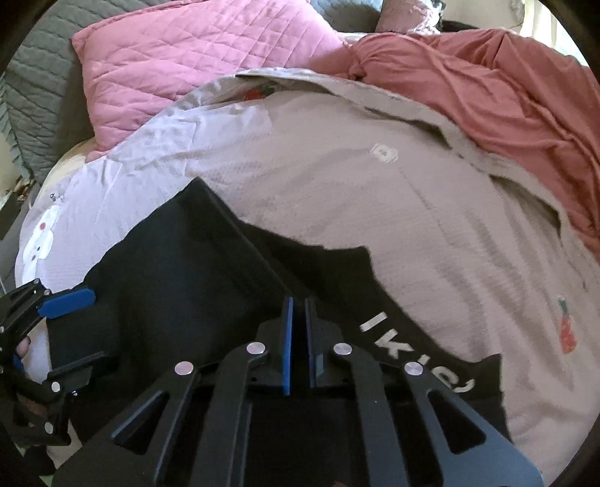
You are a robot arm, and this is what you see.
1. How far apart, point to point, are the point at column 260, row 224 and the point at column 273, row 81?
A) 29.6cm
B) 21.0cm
A
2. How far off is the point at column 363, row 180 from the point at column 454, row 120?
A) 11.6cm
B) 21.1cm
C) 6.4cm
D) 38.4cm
B
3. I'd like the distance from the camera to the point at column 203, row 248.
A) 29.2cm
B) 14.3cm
B
